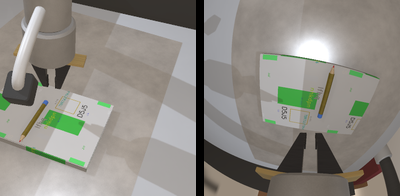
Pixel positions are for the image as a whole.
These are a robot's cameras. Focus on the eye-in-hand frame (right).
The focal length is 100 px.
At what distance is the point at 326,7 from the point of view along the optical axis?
4.16 inches

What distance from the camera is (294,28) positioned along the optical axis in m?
0.129

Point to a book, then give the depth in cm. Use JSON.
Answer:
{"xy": [305, 91], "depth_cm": 16.7}

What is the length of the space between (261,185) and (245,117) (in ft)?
1.450

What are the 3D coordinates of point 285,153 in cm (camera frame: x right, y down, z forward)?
(-6.0, 18.8, 30.0)

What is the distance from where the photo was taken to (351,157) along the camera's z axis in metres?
0.294

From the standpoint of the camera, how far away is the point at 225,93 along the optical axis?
20.3cm

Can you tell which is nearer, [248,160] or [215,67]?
[215,67]

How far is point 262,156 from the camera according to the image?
1.113ft

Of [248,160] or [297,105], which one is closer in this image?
[297,105]

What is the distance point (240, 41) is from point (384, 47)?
0.877ft

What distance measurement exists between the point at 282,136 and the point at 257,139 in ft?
0.313

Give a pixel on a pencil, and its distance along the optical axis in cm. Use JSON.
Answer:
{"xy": [326, 92], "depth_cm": 15.5}

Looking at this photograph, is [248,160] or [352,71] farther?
[248,160]

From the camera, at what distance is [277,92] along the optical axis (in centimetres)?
17.4

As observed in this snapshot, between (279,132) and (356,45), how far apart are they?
0.256 m

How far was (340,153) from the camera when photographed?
27.5 centimetres

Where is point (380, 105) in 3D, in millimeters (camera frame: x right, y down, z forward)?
(177, 16, 178)

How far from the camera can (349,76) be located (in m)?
0.146
